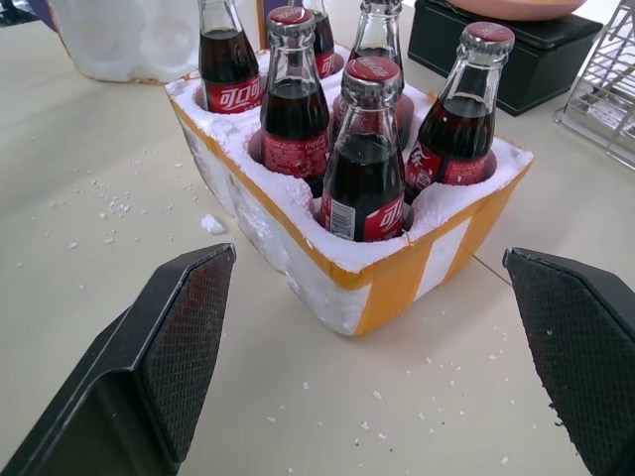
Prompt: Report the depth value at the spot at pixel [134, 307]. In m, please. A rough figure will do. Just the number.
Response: 0.07

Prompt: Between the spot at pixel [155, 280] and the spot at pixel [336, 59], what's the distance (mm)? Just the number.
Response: 344

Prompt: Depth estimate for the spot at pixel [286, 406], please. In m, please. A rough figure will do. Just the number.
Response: 0.26

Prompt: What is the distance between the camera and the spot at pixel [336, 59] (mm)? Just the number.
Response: 364

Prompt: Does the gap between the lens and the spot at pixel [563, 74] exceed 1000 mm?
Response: Nope

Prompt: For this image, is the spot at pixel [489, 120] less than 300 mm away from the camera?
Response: Yep

